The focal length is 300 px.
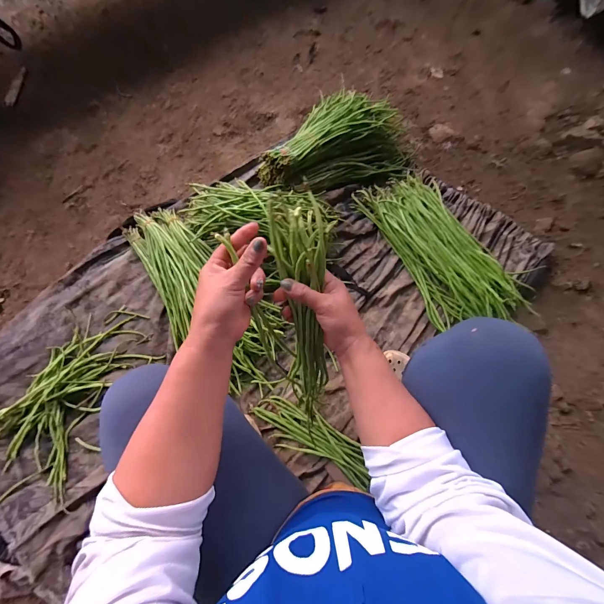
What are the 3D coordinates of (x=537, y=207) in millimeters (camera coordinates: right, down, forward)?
(714, -287, 914)

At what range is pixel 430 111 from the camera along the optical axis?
1.041 meters

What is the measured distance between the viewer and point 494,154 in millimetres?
986

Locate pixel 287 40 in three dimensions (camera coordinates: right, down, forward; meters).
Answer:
(-0.053, -0.963, 1.107)

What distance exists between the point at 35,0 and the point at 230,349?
1853 mm

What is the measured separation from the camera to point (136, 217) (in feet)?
2.609

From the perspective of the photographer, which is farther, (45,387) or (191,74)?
(191,74)

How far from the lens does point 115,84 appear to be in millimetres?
1045

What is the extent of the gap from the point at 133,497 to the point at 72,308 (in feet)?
2.158

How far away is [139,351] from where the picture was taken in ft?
2.502

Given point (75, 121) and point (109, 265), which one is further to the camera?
point (75, 121)

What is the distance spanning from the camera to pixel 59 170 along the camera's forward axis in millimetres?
920

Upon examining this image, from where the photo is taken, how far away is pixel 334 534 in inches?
11.15

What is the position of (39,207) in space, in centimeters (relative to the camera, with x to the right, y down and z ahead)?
(-76.5, -27.5, 87.8)

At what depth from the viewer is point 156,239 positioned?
76.4cm

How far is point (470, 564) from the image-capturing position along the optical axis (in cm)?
23.6

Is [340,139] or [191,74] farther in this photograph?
[191,74]

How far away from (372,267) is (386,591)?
2.305 ft

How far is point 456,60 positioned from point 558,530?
140.8 centimetres

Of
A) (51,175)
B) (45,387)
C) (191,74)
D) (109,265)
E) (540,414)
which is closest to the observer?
(540,414)

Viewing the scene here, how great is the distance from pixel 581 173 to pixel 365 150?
0.722 metres

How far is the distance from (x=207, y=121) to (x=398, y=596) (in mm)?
1195

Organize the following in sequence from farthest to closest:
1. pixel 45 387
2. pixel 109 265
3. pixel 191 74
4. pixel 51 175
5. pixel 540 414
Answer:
pixel 191 74
pixel 51 175
pixel 109 265
pixel 45 387
pixel 540 414
